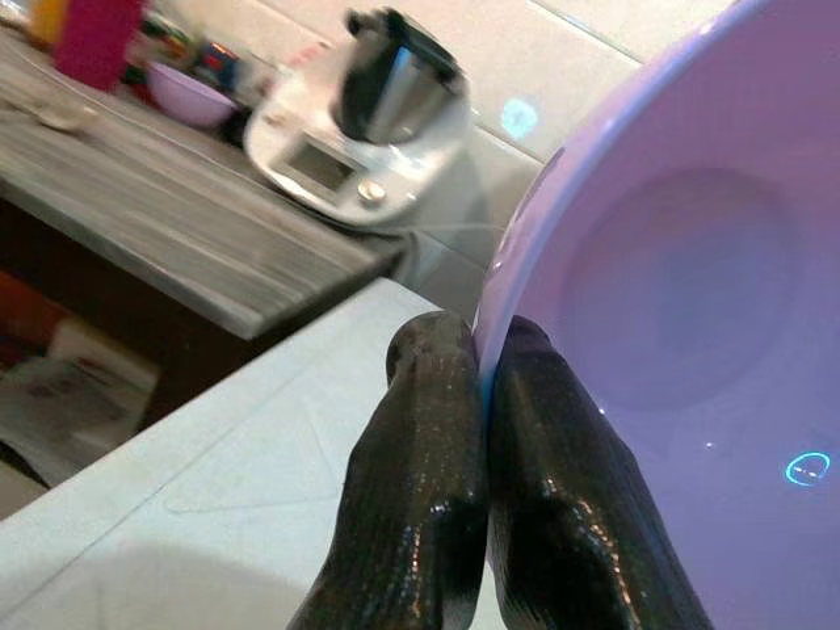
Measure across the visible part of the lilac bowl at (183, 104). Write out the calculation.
Physical size: about 7.4 cm
Edges: (176, 119), (195, 80)
Size in the image = sqrt((195 - 176)^2 + (119 - 80)^2) = 43 px
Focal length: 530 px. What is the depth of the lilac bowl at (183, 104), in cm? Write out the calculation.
Distance from the camera = focal length * physical size / size in the image = 530 * 7.4 / 43 = 91.2 cm
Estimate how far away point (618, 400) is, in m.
0.138
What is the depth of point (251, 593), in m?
0.196
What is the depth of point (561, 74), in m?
0.925
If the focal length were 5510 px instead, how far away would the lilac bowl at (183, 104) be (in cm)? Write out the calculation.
Distance from the camera = focal length * physical size / size in the image = 5510 * 7.4 / 43 = 948.2 cm
